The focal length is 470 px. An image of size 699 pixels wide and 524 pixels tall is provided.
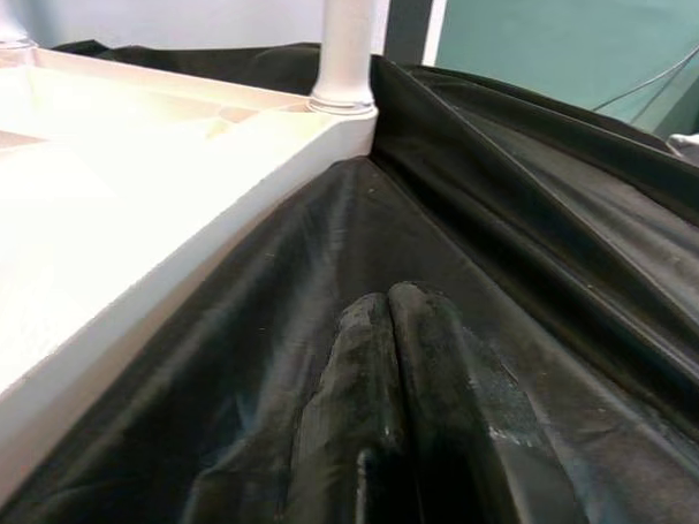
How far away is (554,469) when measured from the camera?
58 millimetres

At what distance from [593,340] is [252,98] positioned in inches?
10.72

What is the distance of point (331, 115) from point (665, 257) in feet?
0.68

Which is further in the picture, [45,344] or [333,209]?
[333,209]

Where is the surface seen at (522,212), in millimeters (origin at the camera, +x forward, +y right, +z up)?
(231, 86, 25)

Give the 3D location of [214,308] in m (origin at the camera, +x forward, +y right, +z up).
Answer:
(0.161, -0.046, -0.016)

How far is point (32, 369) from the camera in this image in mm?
126

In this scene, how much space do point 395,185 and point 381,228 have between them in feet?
0.16

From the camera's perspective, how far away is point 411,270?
0.20m

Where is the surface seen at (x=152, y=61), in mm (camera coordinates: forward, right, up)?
(471, -199, 203)

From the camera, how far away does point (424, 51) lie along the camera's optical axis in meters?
0.71

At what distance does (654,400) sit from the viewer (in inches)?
6.20

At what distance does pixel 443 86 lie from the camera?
1.234 feet

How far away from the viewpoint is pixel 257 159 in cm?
25.9

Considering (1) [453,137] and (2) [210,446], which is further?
(1) [453,137]

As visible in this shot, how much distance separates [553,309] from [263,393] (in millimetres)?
120

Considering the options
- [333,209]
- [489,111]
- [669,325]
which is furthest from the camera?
[489,111]

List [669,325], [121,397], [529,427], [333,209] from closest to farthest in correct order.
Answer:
[529,427], [121,397], [669,325], [333,209]

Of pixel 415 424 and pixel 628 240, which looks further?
pixel 628 240

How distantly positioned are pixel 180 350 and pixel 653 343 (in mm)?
159

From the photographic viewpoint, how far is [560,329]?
183mm

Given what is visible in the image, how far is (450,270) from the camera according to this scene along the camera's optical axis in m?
0.20

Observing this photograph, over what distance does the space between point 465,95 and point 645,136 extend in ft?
0.42
